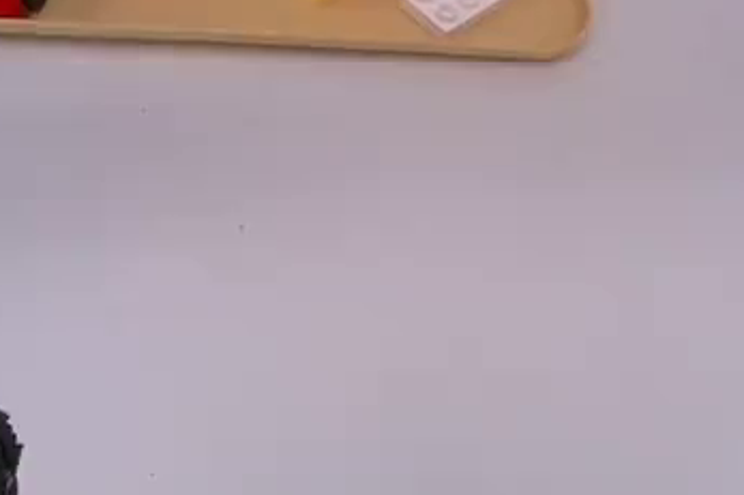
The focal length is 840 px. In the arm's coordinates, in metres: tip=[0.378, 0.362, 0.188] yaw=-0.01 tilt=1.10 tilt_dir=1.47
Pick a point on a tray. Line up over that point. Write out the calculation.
Tray: pixel (245, 22)
Going straight down, the gripper lands: below the picture
Error right in the picture ≈ -0.051 m
Error up in the picture ≈ 0.269 m
Picture right, in the arm's axes = (cos(yaw), sin(yaw)) = (cos(-0.01), sin(-0.01)) = (1.000, -0.010)
Picture up, in the arm's axes = (-sin(yaw), cos(yaw)) = (0.010, 1.000)
Move = error right × picture right + error up × picture up = -0.051 × (1.000, -0.010) + 0.269 × (0.010, 1.000) = (-0.048, 0.270) m
Goal = tip + move = (0.378, 0.362) + (-0.048, 0.270) = (0.330, 0.632) m
Distance to move = √((-0.048)² + 0.270²) = 0.274 m
Lined up before the move (within 0.02 m)? 0.274 ≥ 0.02, so no
